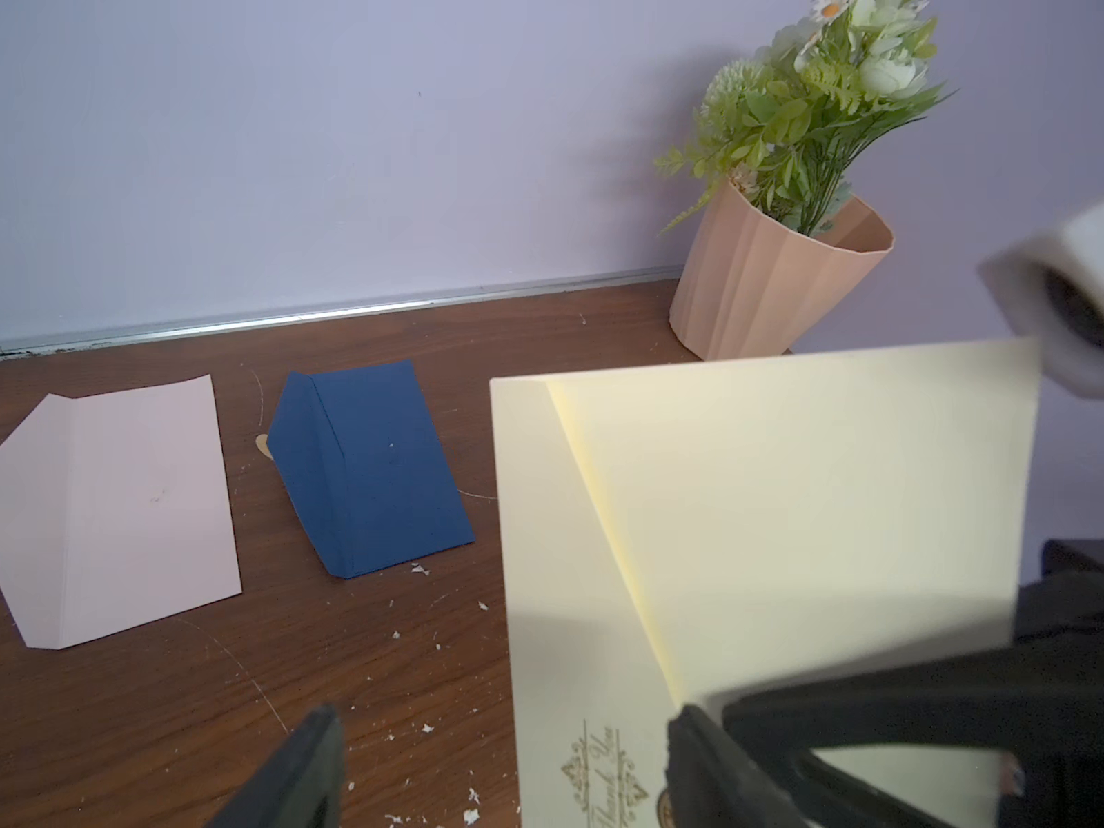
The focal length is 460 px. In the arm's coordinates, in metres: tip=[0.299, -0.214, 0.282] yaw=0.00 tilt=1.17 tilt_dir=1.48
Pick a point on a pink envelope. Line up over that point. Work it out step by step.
Pink envelope: at (110, 502)
Where the gripper would land: (418, 813)
Gap right in the image ≈ -0.267 m
Gap up in the image ≈ 0.186 m
Image right, in the arm's axes = (cos(yaw), sin(yaw)) = (cos(0.00), sin(0.00)) = (1.000, 0.000)
Image up, in the arm's axes = (-sin(yaw), cos(yaw)) = (0.000, 1.000)
Move = gap right × image right + gap up × image up = -0.267 × (1.000, 0.000) + 0.186 × (0.000, 1.000) = (-0.267, 0.186) m
New position = tip + move = (0.299, -0.214) + (-0.267, 0.186) = (0.032, -0.028) m
Length of the move = √((-0.267)² + 0.186²) = 0.325 m
Lined up before moving (within 0.02 m)? 0.325 ≥ 0.02, so no
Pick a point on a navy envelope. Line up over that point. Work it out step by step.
Navy envelope: at (383, 472)
Where the gripper would land: (418, 813)
Gap right in the image ≈ -0.060 m
Gap up in the image ≈ 0.237 m
Image right, in the arm's axes = (cos(yaw), sin(yaw)) = (cos(0.00), sin(0.00)) = (1.000, 0.000)
Image up, in the arm's axes = (-sin(yaw), cos(yaw)) = (0.000, 1.000)
Move = gap right × image right + gap up × image up = -0.060 × (1.000, 0.000) + 0.237 × (0.000, 1.000) = (-0.060, 0.237) m
New position = tip + move = (0.299, -0.214) + (-0.060, 0.237) = (0.239, 0.023) m
Length of the move = √((-0.060)² + 0.237²) = 0.244 m
Lined up before moving (within 0.02 m)? 0.244 ≥ 0.02, so no
